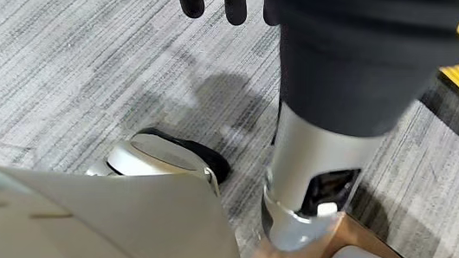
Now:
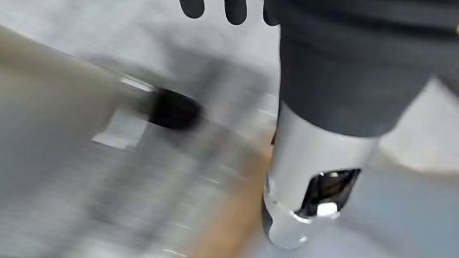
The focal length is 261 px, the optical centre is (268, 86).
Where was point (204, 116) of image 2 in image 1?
[236, 175]
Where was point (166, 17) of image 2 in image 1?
[207, 78]
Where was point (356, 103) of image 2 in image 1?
on the gripper
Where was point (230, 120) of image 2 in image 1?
[261, 180]
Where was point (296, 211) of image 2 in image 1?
on the gripper
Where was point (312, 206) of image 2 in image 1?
on the gripper
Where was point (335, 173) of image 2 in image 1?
on the gripper
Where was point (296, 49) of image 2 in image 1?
on the gripper
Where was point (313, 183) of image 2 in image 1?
on the gripper
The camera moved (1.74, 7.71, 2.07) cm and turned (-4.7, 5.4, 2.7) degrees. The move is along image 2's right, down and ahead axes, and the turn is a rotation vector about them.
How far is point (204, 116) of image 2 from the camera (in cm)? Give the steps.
Same point in image 1: (236, 175)
Lens distortion: small
Without the rotation = (236, 175) rotated by (4.7, -5.4, -2.7) degrees = (215, 155)
Disparity in y = 155 − 116 = 39 px
Pixels from centre = 155 − 86 = 69 px
Depth = (focal length × move down − pixels from centre × move ahead) / disparity = (261 × 7.71 − 69 × 2.07) / 39 = (2012.31 − 142.83) / 39 = 1869.48 / 39 = 47.9 cm
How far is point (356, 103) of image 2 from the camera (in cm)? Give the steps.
Same point in image 1: it moves with the camera, so can't triangulate
Estimated depth ≈ 6.3 cm
